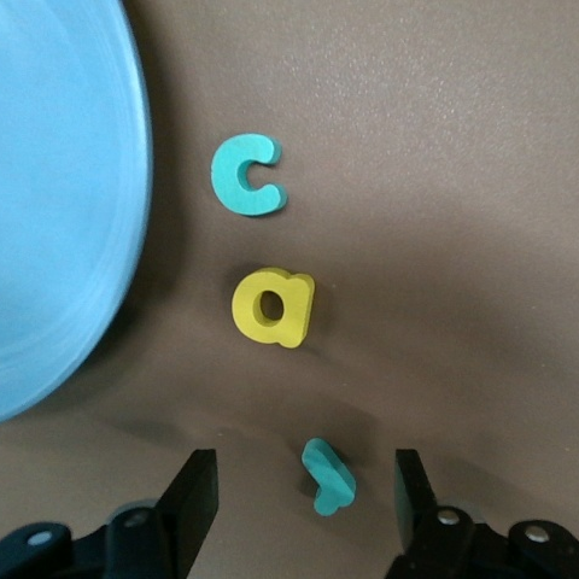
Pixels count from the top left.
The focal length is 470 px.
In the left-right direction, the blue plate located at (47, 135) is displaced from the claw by 8.1 centimetres to the left.
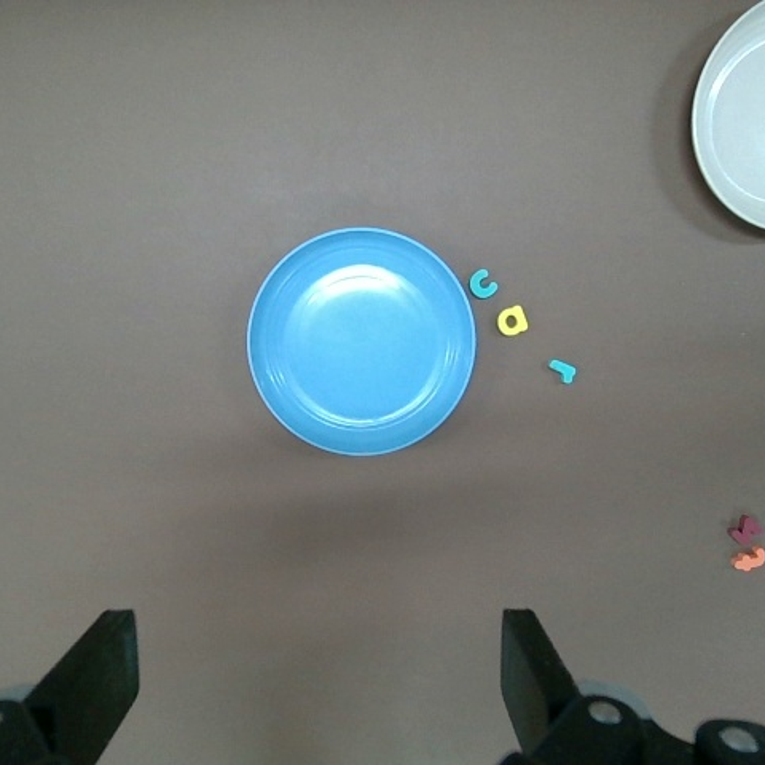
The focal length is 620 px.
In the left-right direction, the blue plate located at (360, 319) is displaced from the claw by 1.0 centimetres to the right.
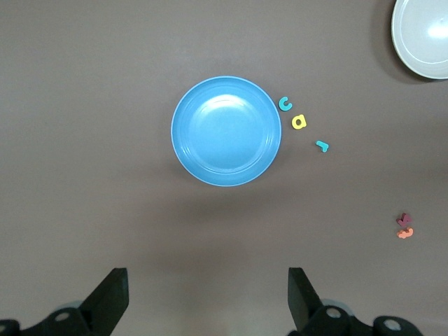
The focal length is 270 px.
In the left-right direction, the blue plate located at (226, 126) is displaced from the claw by 1.0 centimetres to the right.
